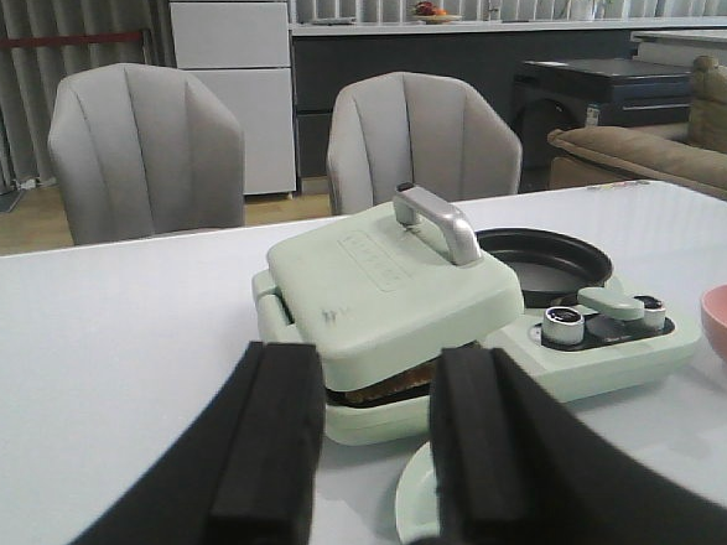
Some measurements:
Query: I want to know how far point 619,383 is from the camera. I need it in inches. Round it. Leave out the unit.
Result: 20
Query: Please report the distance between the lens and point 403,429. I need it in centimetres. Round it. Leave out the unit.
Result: 45
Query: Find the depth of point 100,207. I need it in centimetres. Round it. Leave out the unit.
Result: 160
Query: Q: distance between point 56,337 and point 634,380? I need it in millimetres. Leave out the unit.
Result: 562
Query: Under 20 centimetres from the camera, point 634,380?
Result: no
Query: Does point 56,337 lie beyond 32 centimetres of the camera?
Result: yes
